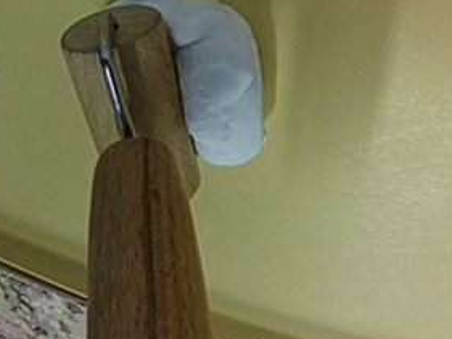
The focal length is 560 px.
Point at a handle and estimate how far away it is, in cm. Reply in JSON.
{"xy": [148, 326], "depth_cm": 8.7}
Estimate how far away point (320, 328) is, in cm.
21.2
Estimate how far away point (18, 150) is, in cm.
24.2
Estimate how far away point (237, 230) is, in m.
0.21
